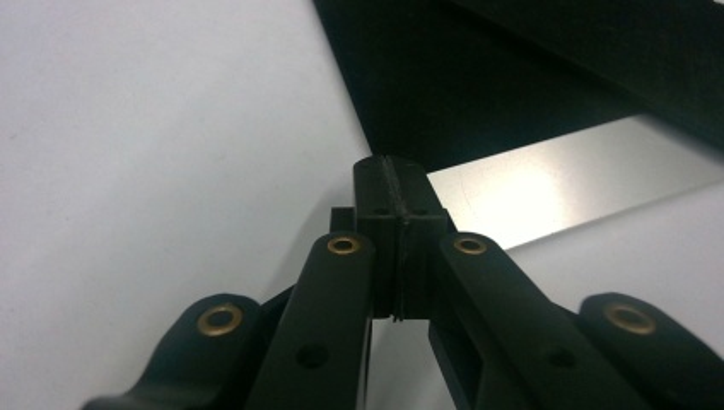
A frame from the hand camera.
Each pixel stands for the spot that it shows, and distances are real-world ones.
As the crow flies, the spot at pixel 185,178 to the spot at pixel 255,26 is 0.064 m.
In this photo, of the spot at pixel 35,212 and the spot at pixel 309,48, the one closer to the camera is the spot at pixel 35,212.
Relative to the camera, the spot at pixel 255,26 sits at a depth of 0.136 m.
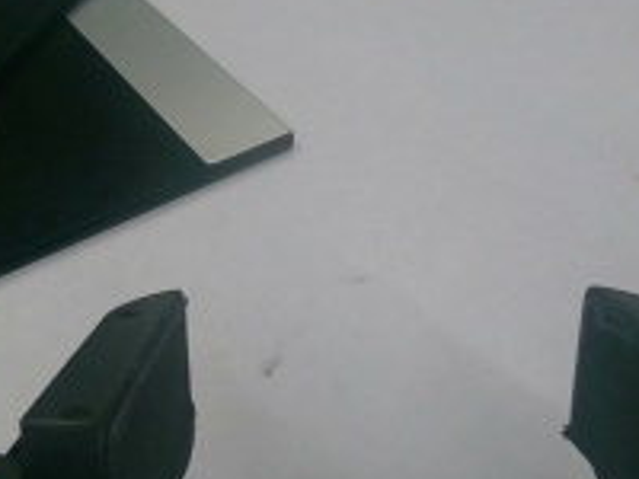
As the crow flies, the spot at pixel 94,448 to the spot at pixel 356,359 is 0.102 m.
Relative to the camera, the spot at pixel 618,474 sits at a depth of 0.086 m.
